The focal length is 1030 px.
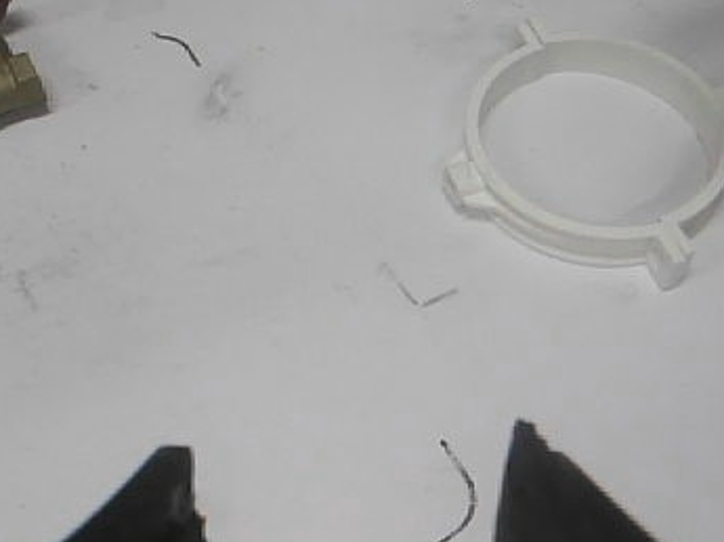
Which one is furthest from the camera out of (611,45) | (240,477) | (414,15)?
(414,15)

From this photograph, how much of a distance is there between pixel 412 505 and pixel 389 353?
0.211ft

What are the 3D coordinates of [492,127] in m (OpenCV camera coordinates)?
(0.061, -0.067, 0.483)

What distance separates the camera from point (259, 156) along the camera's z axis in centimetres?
47.1

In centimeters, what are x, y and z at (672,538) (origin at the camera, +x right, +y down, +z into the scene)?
(11.1, 9.6, 36.9)

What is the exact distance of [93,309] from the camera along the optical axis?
42.2cm

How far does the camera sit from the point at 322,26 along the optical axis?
0.521m

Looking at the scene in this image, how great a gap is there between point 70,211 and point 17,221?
0.88 inches

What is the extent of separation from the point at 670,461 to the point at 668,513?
0.069ft

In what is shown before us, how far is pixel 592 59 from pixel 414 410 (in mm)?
209

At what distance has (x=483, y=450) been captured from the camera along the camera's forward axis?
388 millimetres

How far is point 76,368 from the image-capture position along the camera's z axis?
0.406 m

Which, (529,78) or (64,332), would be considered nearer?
(64,332)

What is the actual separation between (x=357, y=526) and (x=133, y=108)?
0.231 meters

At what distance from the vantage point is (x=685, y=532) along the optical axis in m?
0.370

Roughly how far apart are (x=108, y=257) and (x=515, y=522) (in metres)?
0.344

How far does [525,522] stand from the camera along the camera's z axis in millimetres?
113

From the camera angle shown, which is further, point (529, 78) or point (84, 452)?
point (529, 78)

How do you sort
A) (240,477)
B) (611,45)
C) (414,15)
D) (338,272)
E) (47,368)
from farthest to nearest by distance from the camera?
(414,15), (611,45), (338,272), (47,368), (240,477)

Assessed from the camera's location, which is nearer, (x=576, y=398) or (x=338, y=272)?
(x=576, y=398)

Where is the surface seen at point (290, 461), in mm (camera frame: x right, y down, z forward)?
(-27, 71, 384)

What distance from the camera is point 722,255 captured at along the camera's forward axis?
1.451 feet

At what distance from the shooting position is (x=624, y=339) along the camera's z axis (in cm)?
41.7
